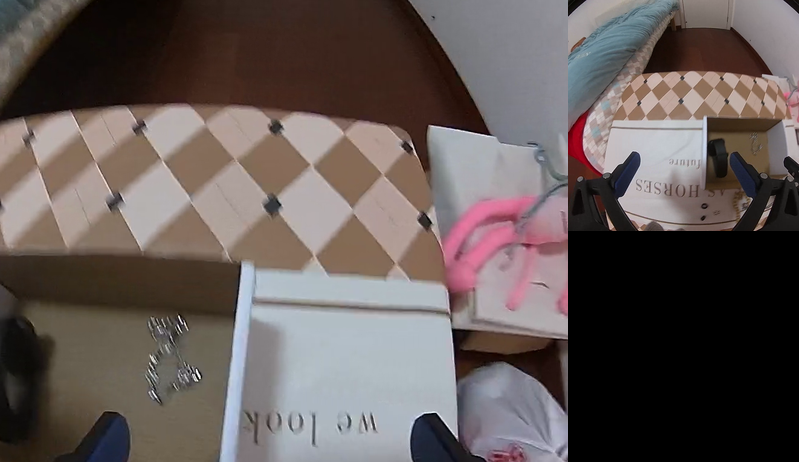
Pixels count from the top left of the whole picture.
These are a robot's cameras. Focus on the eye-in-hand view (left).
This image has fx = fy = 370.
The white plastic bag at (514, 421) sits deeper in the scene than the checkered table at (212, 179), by twenty centimetres.
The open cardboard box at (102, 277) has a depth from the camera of nineteen centimetres.
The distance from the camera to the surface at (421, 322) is twenty-four centimetres.
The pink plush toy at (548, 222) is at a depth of fifty-seven centimetres.
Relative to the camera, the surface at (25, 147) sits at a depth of thirty centimetres.
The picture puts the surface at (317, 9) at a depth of one hundred forty-four centimetres.
